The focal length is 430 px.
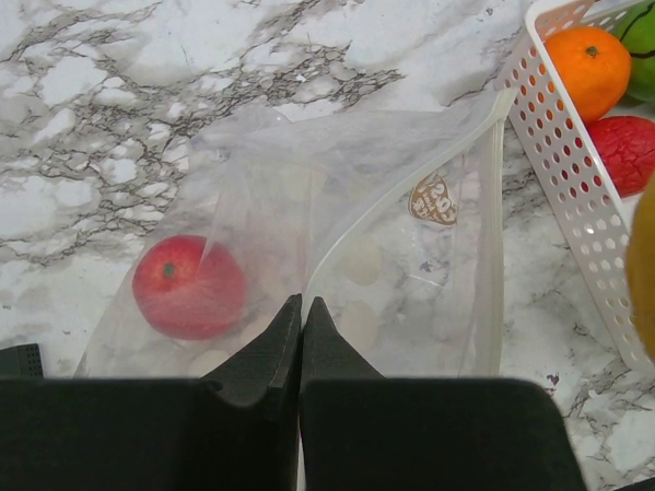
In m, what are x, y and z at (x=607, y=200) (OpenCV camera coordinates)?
(0.189, -0.030, 0.288)

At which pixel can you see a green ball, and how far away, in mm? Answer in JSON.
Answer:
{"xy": [653, 48], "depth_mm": 315}

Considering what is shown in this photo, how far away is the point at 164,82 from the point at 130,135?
0.181 feet

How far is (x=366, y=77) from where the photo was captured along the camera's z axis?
37.9 centimetres

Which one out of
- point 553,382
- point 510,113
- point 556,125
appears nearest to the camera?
point 556,125

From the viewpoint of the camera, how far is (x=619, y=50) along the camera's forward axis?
0.309m

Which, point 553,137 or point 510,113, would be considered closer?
point 553,137

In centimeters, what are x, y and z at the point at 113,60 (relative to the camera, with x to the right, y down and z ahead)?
(-18.9, -16.3, 37.7)

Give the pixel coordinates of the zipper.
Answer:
[496,170]

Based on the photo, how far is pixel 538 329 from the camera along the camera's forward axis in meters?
0.348

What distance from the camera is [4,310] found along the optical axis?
0.341 meters

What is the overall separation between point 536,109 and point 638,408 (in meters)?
0.252

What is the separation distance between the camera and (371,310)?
345 millimetres

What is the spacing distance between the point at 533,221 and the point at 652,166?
89mm

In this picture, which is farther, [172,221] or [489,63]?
[489,63]

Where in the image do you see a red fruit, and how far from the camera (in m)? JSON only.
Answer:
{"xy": [628, 150], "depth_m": 0.308}

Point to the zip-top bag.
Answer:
(334, 247)

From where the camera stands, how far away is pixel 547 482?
1.11 inches

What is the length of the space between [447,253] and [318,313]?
9.98 inches

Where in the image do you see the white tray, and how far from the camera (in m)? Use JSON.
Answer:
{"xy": [569, 193], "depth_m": 0.326}

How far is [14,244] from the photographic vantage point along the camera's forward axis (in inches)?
13.75

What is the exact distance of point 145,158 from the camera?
1.192ft
